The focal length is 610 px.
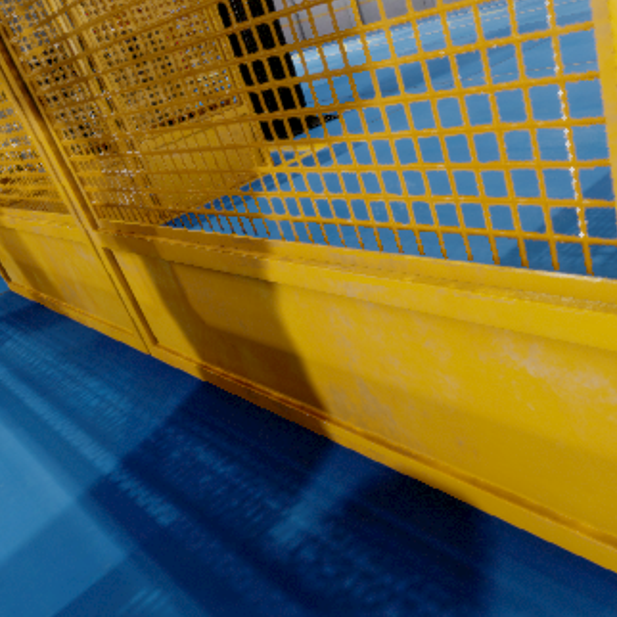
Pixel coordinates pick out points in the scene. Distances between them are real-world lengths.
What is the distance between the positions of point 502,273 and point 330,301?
48cm

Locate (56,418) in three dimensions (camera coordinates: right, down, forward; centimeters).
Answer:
(-82, 36, 223)

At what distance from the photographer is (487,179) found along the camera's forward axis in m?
3.01

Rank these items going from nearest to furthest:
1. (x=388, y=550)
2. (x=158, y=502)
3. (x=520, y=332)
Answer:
(x=520, y=332) < (x=388, y=550) < (x=158, y=502)

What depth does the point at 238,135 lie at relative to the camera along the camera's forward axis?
15.5ft

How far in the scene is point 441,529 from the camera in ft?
3.92

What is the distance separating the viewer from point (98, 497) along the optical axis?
173 centimetres

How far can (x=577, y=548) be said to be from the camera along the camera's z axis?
1018 mm

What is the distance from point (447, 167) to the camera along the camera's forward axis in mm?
851

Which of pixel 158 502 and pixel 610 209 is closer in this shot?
pixel 158 502

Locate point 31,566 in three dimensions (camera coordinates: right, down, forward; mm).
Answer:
(-627, 598, 1573)

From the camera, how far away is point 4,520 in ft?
5.86

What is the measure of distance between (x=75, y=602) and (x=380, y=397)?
2.53 ft

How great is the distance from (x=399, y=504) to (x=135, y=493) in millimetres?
739

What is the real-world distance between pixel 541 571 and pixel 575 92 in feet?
13.0

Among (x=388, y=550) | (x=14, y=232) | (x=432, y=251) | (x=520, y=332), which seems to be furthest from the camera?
(x=14, y=232)

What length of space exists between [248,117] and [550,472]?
84cm

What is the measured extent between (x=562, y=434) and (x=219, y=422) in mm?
1120

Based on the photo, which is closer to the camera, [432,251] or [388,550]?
[388,550]

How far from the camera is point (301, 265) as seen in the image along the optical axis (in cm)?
124

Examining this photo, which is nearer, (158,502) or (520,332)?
(520,332)

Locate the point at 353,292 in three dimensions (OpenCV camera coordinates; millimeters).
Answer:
(90, -31, 1146)

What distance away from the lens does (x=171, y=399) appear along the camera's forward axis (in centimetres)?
207
